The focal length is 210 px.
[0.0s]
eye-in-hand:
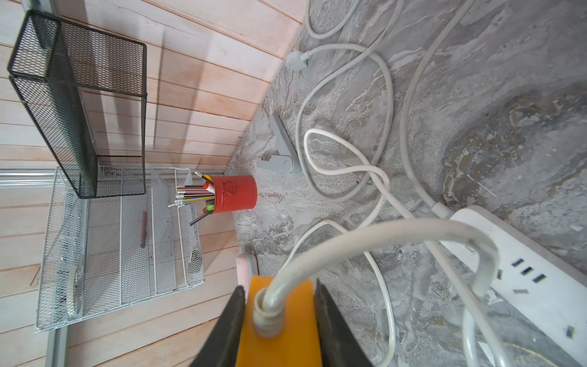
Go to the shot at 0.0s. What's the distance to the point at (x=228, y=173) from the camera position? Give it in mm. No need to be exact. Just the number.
748
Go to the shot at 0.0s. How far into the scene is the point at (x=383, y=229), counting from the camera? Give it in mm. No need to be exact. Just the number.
67
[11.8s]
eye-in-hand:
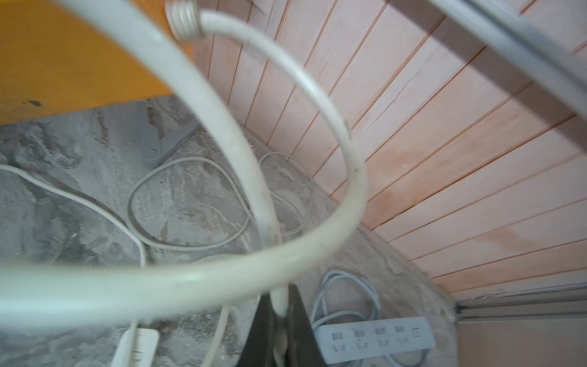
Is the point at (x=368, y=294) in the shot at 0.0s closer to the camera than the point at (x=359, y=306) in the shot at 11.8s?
yes
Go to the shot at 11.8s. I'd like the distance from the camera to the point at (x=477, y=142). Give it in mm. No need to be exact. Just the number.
332
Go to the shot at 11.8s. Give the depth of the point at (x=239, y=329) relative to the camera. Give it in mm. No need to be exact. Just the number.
310
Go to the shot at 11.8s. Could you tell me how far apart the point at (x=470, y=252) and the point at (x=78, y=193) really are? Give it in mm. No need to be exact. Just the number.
733
